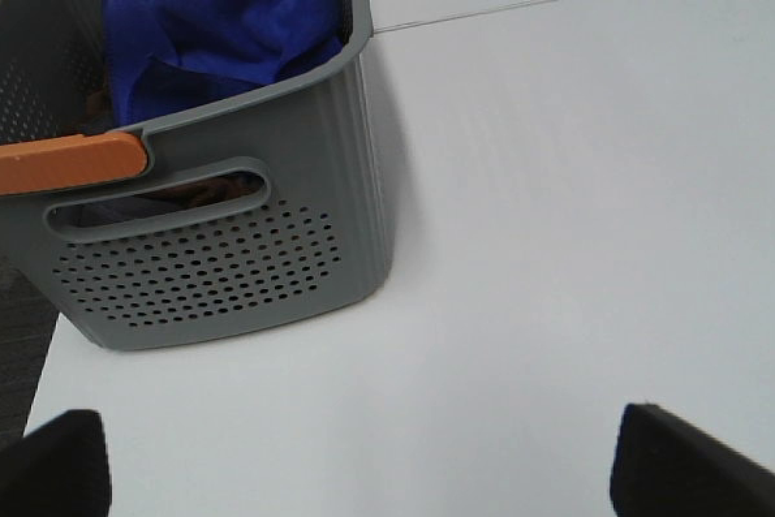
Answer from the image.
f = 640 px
If the camera pans left, will the grey perforated basket at (x=209, y=254) drift toward the middle of the frame?
Answer: yes
To tap the orange handle at (x=44, y=162) on the edge nearest to the gripper, which edge should the gripper aim for, left or right as seen by the camera?
Answer: right
